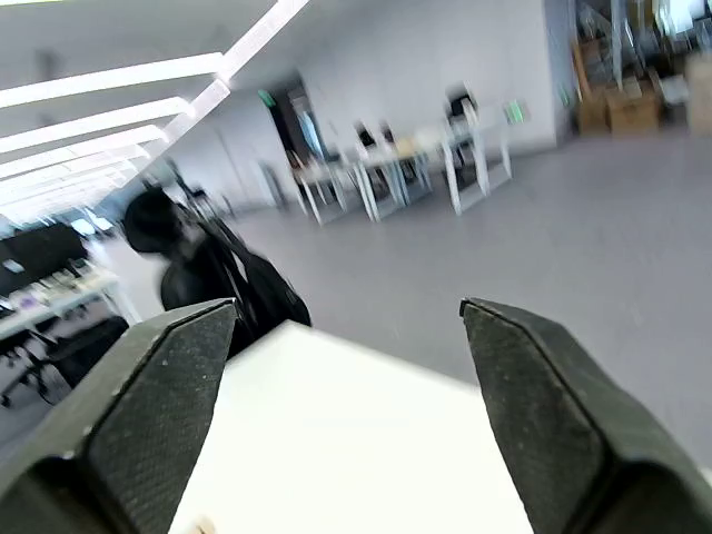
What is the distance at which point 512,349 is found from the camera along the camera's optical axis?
0.073 m

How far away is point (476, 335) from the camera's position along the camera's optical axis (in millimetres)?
90

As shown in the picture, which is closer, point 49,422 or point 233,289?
point 49,422

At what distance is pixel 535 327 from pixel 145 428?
77 mm

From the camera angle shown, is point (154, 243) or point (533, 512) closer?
point (533, 512)

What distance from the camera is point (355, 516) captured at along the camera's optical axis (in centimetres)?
32.2

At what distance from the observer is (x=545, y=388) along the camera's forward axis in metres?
0.061

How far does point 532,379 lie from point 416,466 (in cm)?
32.9

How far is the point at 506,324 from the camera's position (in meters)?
0.075

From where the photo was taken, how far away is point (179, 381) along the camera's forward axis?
71 mm

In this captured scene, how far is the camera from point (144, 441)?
60mm

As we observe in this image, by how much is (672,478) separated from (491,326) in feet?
0.140

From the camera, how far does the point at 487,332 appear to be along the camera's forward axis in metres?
0.084

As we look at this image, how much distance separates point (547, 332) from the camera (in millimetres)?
69

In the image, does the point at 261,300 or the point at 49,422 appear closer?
the point at 49,422

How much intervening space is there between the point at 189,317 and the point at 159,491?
0.034 m

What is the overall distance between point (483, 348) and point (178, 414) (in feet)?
0.237

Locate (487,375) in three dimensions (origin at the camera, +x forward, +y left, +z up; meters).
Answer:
(0.085, -0.034, -0.022)

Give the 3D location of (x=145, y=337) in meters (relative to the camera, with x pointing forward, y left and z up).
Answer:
(0.069, 0.042, -0.010)

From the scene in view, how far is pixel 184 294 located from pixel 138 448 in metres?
0.736

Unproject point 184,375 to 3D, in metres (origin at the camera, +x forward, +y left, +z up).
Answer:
(0.073, 0.036, -0.019)
